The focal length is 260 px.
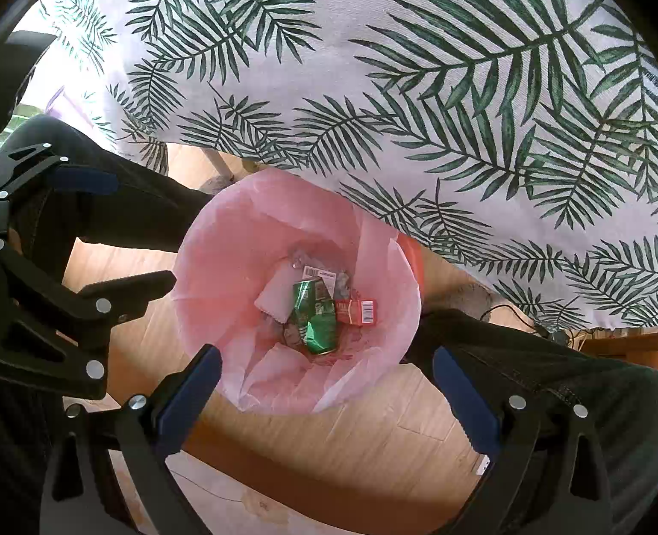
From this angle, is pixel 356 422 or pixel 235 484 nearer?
pixel 235 484

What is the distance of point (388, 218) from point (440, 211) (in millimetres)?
62

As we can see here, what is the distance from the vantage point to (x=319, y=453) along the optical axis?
477 mm

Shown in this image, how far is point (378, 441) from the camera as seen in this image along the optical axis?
0.480 m

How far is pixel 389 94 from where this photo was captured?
4.88 inches

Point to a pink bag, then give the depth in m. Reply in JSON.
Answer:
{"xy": [209, 246], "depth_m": 0.324}

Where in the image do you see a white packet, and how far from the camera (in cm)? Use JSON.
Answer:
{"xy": [275, 296], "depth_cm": 47.0}

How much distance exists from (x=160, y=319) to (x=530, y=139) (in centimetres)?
73.3

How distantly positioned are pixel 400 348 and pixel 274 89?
10.26 inches

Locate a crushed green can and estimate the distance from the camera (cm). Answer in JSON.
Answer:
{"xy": [314, 317], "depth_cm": 45.8}

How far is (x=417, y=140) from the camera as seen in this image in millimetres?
145

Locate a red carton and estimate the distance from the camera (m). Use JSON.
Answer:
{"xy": [356, 311], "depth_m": 0.397}

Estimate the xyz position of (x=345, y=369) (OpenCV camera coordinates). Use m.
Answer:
(0.019, 0.116, 0.286)

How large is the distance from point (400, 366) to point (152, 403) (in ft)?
1.743

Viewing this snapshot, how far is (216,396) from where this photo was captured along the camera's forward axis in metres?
0.514

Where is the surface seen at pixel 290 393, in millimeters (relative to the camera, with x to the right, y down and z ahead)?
(-42, 138, 265)

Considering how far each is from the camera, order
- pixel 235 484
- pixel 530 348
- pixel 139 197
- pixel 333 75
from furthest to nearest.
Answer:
pixel 139 197, pixel 235 484, pixel 530 348, pixel 333 75

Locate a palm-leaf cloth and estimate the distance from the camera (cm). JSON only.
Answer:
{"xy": [457, 97], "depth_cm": 9.9}

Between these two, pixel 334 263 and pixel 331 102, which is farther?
pixel 334 263

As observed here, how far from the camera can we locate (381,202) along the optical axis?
0.787ft

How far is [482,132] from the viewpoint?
4.34 inches

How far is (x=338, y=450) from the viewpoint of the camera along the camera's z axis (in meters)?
0.478
